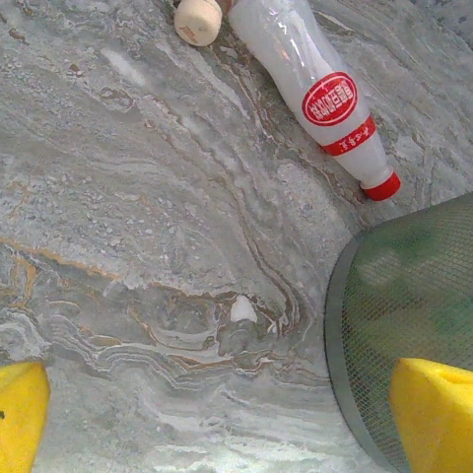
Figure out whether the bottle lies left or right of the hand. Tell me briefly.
Hmm, right.
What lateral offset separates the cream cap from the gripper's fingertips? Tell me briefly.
Should be 0.012 metres left.
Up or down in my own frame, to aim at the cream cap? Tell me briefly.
Move up in the image.
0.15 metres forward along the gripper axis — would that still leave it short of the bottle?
Yes.
